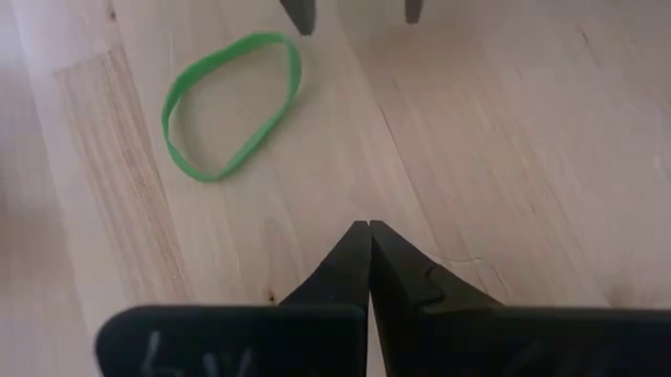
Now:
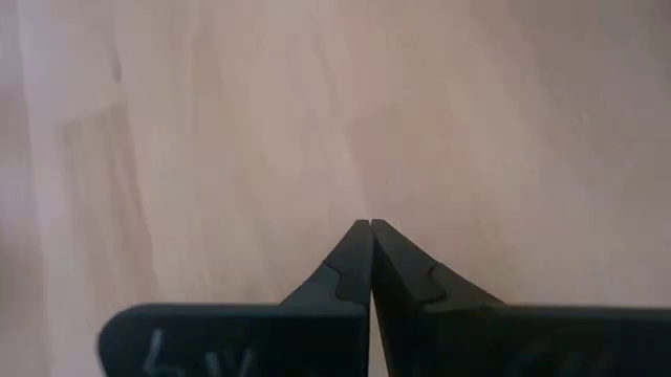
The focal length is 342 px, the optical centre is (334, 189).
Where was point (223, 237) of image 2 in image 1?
[244, 177]
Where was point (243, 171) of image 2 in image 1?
[258, 105]
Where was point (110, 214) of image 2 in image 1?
[123, 162]
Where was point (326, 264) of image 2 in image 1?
on the gripper
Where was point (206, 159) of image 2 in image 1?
[217, 96]
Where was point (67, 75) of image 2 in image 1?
[58, 19]
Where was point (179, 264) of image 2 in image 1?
[201, 209]
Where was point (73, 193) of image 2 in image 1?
[83, 144]
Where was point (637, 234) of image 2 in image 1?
out of view
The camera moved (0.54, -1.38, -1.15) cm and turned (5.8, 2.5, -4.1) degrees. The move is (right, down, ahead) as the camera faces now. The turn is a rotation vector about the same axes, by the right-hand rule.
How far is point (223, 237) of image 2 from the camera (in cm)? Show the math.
In image 1: (244, 177)
Lens distortion: small
With the camera's turn undone = (244, 177) rotated by (-5.8, -2.5, 4.1) degrees = (228, 205)
Parallax in y = 205 − 237 = -32 px
Pixels from centre = 205 − 189 = 16 px
Depth = (focal length × move down − pixels from centre × move ahead) / parallax = (342 × (-1.38) − 16 × (-1.15)) / (-32) = (-471.96 − (-18.4)) / (-32) = -453.56 / (-32) = 14.2 cm
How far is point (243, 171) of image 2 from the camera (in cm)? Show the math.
In image 1: (258, 105)
Lens distortion: small
With the camera's turn undone = (258, 105) rotated by (-5.8, -2.5, 4.1) degrees = (249, 135)
Parallax in y = 135 − 171 = -36 px
Pixels from centre = 135 − 189 = -54 px
Depth = (focal length × move down − pixels from centre × move ahead) / parallax = (342 × (-1.38) − (-54) × (-1.15)) / (-36) = (-471.96 − 62.1) / (-36) = -534.06 / (-36) = 14.8 cm
